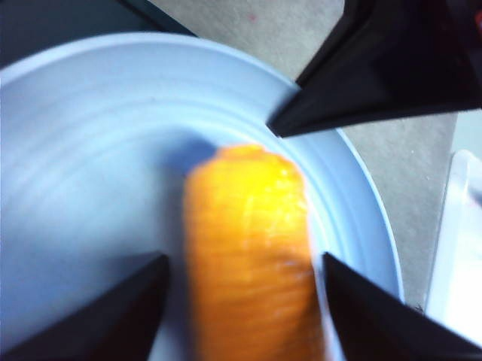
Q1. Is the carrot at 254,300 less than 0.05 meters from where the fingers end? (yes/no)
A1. Yes.

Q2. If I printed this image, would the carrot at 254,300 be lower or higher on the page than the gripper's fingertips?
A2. Lower.

